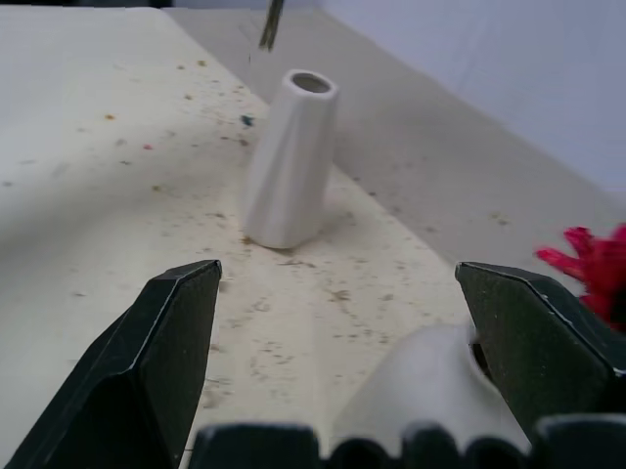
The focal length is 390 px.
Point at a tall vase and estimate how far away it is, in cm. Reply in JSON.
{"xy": [291, 160], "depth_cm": 28.3}
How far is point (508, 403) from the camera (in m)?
0.082
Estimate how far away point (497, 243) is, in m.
0.433
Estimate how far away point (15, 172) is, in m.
0.327
